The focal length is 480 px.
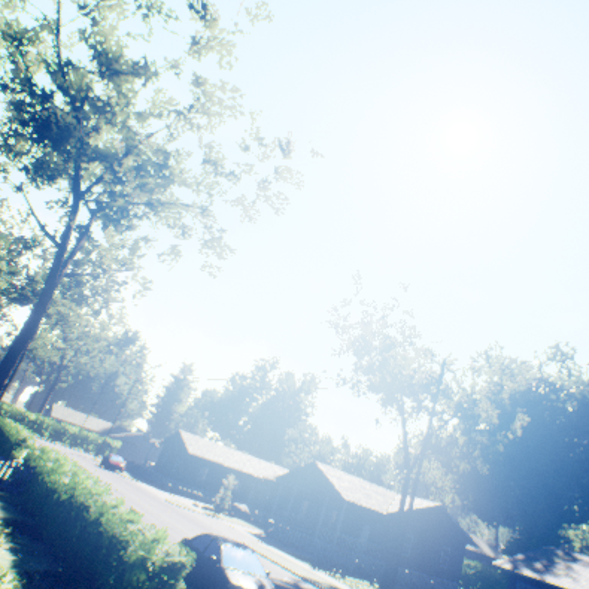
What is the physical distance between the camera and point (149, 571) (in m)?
11.4

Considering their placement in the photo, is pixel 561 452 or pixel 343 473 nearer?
pixel 343 473

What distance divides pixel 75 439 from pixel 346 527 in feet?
190

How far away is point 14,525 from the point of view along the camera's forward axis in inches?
686

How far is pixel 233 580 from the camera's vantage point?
1416 cm

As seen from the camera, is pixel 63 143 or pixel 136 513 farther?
pixel 63 143

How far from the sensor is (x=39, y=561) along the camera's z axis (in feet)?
47.1

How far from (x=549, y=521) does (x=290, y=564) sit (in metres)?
35.1

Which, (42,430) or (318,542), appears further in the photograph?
(42,430)

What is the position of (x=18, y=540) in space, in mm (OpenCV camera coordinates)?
(-7883, 7232, 15892)

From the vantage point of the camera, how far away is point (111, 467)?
60029mm

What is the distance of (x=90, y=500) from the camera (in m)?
15.0

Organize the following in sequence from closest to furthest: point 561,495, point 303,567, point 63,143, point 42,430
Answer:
point 63,143
point 303,567
point 561,495
point 42,430

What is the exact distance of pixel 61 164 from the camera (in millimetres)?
30824

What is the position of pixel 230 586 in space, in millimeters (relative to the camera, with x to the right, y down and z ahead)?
(-1592, 8079, 14015)

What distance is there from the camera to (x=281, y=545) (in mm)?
38441

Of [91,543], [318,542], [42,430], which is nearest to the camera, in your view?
[91,543]

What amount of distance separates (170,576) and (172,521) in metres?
23.7

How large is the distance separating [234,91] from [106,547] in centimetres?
1916

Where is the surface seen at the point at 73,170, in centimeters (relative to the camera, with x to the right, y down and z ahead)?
(-1105, -646, 2658)

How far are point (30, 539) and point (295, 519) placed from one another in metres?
34.3

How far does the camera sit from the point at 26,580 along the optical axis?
12.4 meters

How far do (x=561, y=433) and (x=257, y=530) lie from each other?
33.0m
